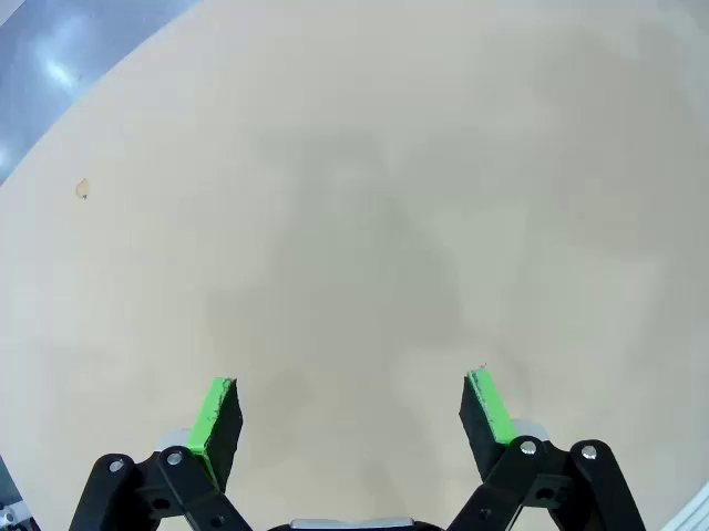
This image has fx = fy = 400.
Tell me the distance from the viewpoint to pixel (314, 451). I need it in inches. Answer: approximately 9.2 inches
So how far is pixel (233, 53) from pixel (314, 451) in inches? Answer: approximately 11.7 inches
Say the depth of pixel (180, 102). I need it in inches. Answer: approximately 10.8 inches
